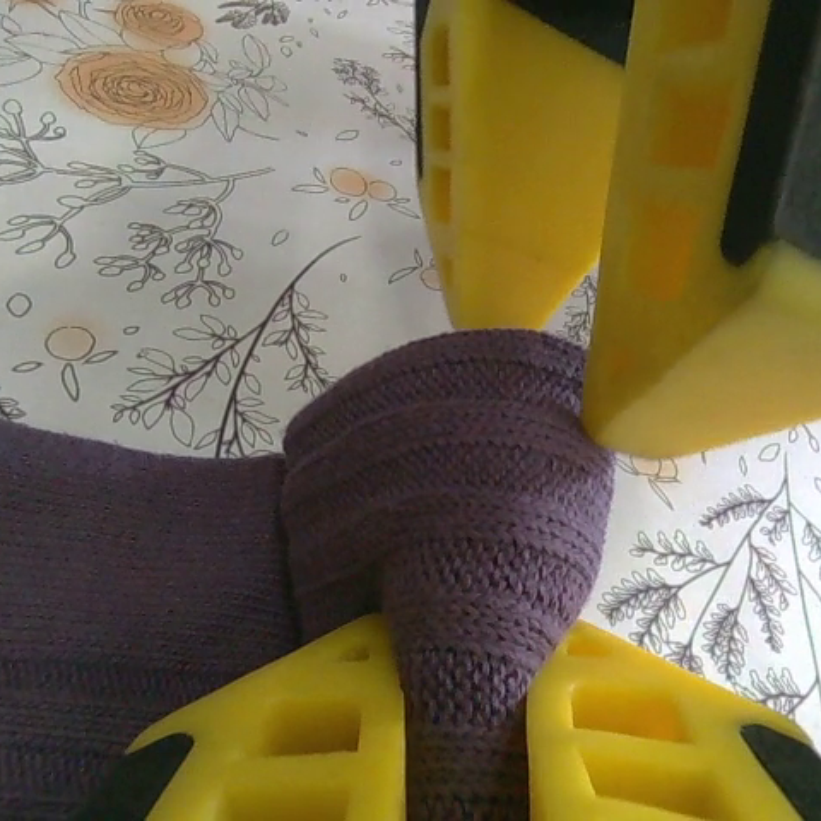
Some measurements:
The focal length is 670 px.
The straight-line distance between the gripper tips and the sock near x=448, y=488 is 0.029m.
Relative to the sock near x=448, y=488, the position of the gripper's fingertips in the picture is lower.
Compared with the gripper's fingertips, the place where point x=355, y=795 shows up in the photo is lower.
